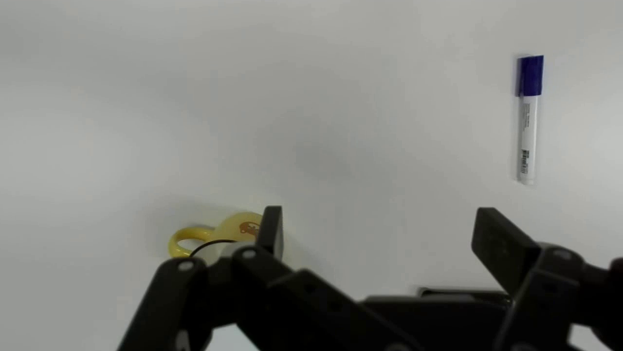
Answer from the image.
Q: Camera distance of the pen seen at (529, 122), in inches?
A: Looks like 14.3 in.
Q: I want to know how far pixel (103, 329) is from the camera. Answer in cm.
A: Maybe 50.1 cm.
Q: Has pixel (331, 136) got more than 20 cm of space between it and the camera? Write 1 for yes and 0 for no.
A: 1
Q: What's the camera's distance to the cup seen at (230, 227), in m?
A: 0.386 m, roughly.
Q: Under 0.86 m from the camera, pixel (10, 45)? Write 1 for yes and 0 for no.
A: 1
